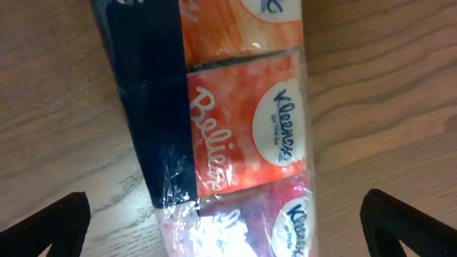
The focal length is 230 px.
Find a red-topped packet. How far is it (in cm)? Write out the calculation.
Location: (248, 113)
Opposite edges: (241, 63), (254, 185)
Apparent size = √((254 - 241)² + (185 - 63)²) = 123 px
Actual size ≈ 4.9 cm
Depth = focal length · actual size / apparent size = 230 · 4.9 / 123 = 9.2 cm
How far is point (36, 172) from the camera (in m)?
0.137
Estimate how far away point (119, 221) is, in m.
0.084
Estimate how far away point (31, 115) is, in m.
0.128
